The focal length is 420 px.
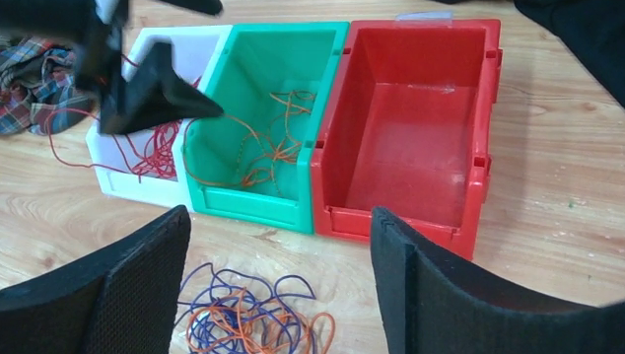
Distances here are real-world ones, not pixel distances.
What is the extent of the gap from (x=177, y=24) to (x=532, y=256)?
50.5cm

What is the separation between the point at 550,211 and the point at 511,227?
0.031 meters

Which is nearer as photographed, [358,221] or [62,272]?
[62,272]

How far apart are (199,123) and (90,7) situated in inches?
6.38

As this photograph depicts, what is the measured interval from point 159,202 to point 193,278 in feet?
0.266

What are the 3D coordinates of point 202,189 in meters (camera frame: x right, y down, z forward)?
(-0.098, 0.011, 0.376)

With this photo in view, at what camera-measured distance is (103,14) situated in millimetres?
211

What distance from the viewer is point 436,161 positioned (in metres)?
0.370

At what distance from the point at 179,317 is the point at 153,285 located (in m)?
0.299

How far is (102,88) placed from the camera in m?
0.250

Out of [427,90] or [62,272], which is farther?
[427,90]

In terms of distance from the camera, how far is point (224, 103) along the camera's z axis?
39.4cm

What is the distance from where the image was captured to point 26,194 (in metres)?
0.517

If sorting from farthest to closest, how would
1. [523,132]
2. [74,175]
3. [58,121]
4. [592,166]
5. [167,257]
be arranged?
[58,121]
[74,175]
[523,132]
[592,166]
[167,257]

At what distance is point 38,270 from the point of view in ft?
1.507

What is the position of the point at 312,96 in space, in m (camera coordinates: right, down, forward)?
(0.000, -0.084, 0.439)

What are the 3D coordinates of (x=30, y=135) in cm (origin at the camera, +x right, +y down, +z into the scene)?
(-38.9, -5.7, 56.4)

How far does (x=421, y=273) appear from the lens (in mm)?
91

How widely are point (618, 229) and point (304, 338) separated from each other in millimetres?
246

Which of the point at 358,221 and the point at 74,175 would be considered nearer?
the point at 358,221

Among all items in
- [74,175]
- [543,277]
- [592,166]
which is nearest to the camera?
[543,277]

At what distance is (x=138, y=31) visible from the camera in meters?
0.589

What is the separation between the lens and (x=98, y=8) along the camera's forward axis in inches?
8.26
